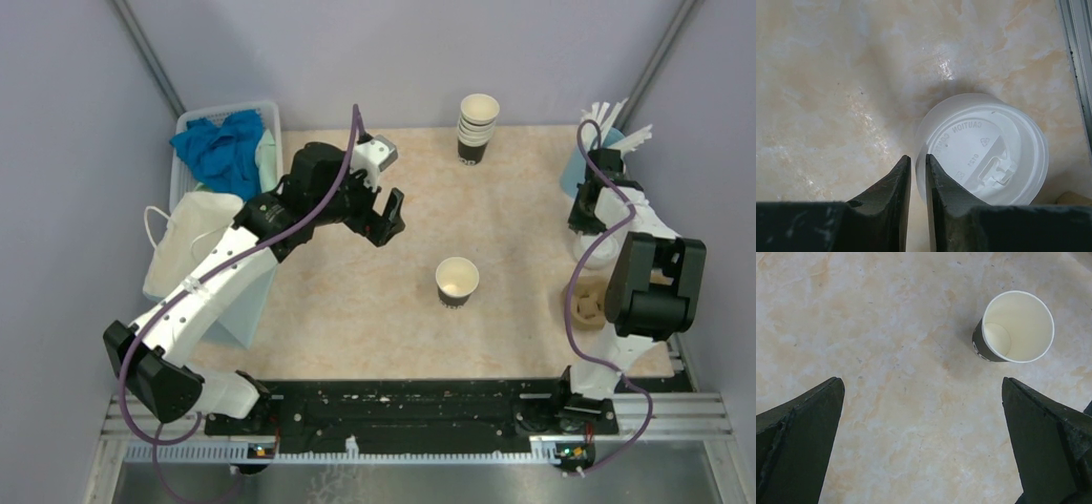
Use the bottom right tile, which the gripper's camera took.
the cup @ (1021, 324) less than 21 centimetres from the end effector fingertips No.
